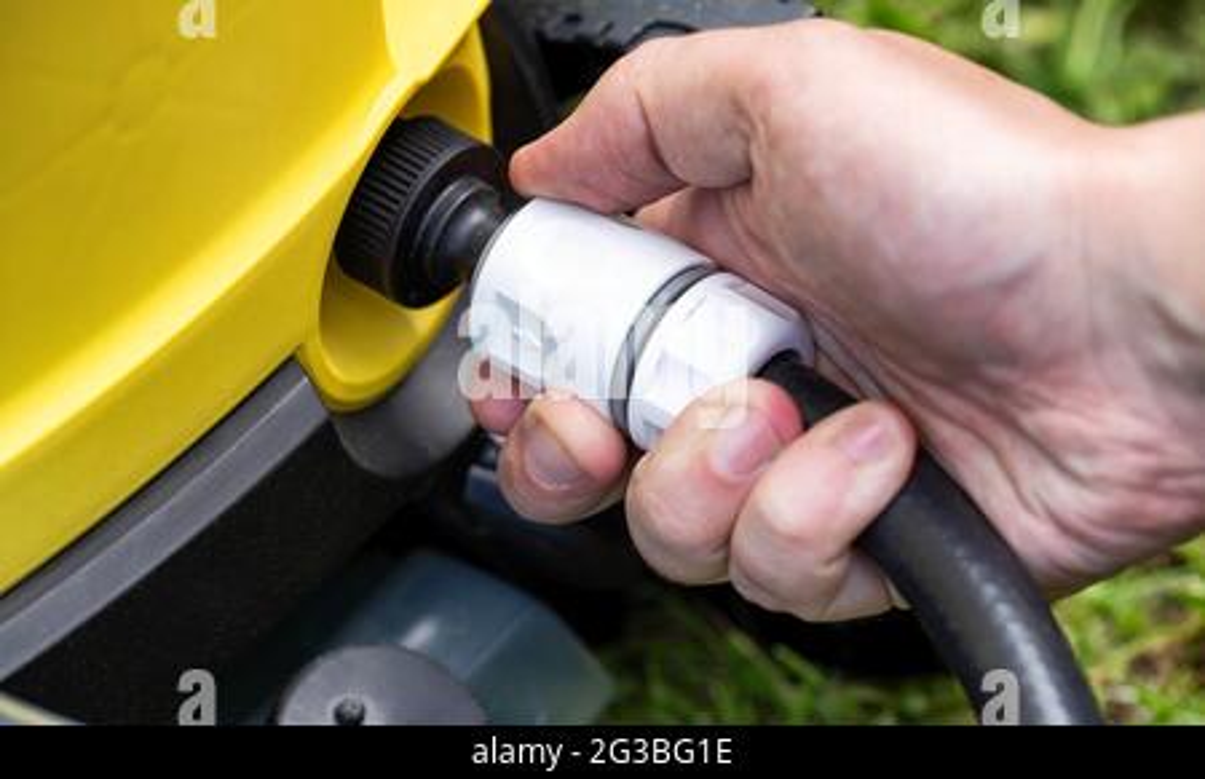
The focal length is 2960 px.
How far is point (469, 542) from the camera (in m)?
0.618
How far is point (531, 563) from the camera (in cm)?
61.8
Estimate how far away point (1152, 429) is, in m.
0.501
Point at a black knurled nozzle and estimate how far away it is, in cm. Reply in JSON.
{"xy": [421, 212], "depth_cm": 51.6}
